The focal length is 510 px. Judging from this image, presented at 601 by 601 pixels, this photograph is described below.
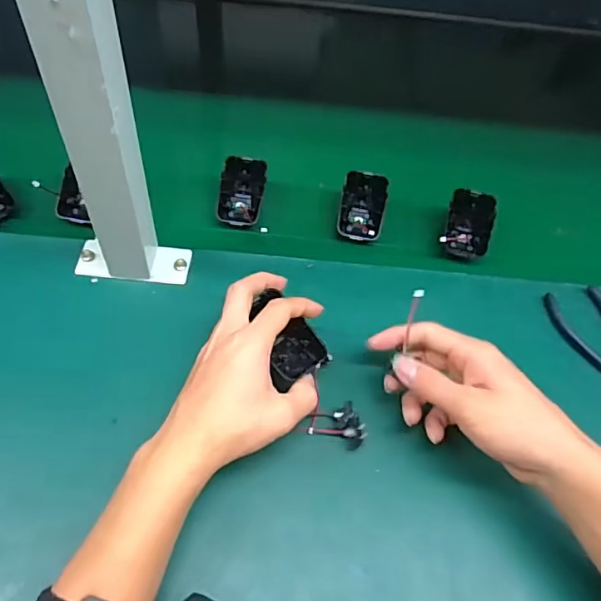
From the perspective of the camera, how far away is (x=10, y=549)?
331 mm

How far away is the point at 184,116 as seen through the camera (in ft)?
2.805

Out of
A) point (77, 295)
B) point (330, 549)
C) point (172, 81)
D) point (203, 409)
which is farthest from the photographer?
point (172, 81)

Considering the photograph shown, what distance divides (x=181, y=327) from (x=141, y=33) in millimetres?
533

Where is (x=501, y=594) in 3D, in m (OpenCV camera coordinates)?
(0.132, 0.193, 0.350)

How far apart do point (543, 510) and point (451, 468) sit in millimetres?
65

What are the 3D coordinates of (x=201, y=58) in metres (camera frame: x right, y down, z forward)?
(-0.166, -0.406, 0.824)

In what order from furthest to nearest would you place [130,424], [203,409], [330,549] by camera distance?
[130,424], [330,549], [203,409]

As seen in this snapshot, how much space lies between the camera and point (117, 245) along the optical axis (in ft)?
1.331

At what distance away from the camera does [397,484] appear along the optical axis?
380 mm

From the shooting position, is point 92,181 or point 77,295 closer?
point 92,181

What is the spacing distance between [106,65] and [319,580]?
0.349m

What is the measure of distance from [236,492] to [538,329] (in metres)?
0.298

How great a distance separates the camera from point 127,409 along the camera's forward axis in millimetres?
397

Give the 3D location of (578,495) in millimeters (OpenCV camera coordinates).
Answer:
(165, 116, 317)

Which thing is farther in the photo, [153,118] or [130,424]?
[153,118]

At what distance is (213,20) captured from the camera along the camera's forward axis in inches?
31.45

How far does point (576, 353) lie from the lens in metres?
0.452

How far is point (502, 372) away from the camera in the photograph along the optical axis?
13.22 inches

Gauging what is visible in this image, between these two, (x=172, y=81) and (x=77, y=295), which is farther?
(x=172, y=81)

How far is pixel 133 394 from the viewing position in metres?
0.405

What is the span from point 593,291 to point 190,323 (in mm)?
371

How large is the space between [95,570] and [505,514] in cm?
27.4
